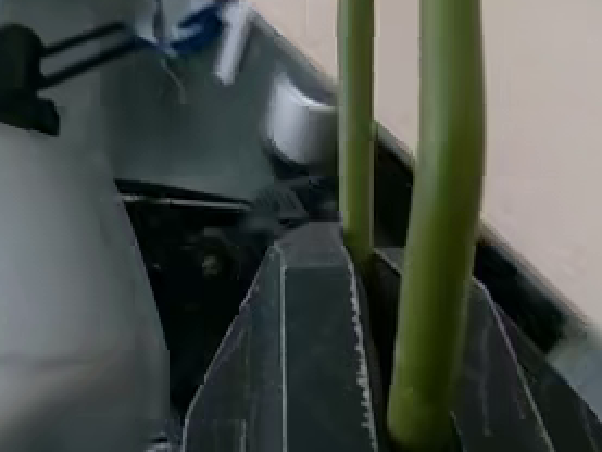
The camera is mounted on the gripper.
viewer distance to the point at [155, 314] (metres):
0.291
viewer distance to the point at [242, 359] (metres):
0.070
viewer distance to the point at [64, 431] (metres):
0.253
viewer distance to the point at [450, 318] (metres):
0.061
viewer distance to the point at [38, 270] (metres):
0.274
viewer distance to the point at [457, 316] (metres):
0.061
